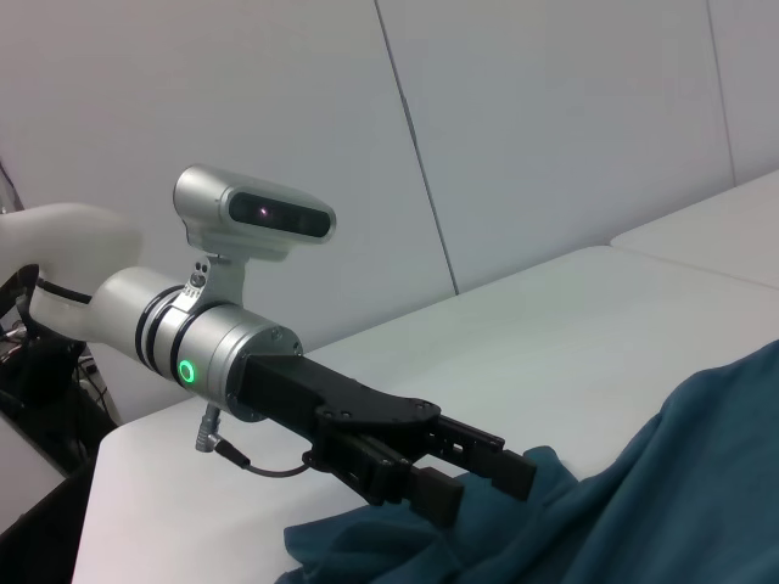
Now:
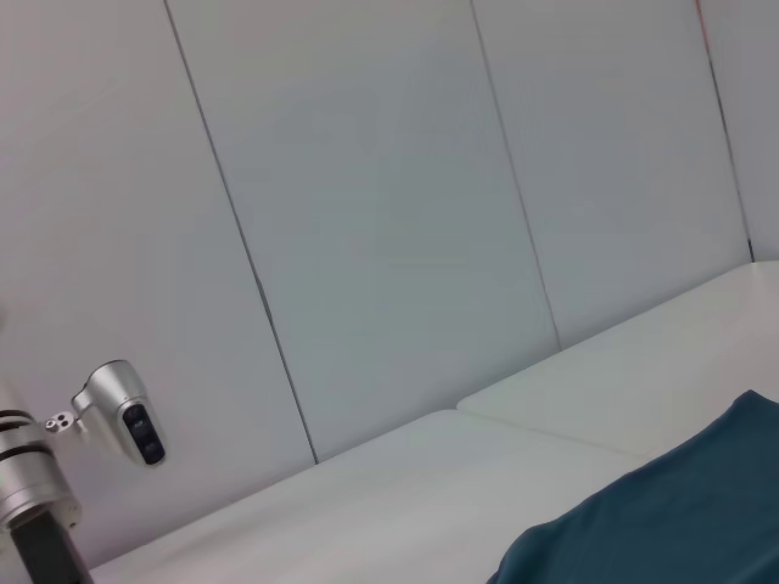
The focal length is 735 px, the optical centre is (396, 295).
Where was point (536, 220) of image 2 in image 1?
[720, 35]
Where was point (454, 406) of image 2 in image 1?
[607, 243]
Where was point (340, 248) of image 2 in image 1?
[491, 67]
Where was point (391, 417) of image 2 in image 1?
[537, 254]
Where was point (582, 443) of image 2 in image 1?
[759, 288]
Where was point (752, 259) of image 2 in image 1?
out of view
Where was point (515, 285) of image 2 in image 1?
[688, 112]
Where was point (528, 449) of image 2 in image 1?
[694, 292]
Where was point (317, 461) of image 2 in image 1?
[458, 291]
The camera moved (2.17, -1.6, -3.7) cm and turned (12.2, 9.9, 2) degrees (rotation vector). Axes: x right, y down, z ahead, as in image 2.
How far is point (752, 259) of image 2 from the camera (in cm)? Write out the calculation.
In image 1: out of view, so can't triangulate
Depth ~ 119.0 cm
